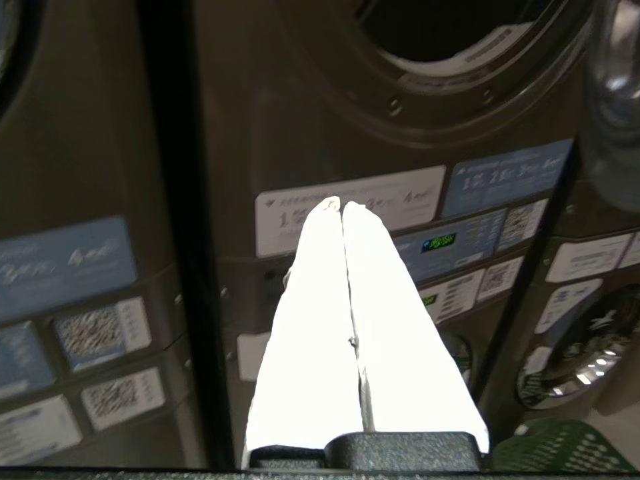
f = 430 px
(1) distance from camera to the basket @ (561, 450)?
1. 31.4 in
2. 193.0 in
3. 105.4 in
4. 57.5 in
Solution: 4
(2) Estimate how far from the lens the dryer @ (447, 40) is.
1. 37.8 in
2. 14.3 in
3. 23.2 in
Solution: 3
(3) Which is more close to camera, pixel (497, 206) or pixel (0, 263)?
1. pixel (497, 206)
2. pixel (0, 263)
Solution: 2
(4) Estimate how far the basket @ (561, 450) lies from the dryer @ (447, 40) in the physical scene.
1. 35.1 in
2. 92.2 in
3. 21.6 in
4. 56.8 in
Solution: 4
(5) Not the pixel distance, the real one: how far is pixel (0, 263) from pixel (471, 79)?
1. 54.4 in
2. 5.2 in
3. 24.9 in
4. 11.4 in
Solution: 3
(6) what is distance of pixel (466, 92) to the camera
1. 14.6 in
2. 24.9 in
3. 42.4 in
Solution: 2
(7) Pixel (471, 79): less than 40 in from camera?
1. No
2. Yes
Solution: 2
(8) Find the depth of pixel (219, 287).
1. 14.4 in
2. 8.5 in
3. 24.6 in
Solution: 3
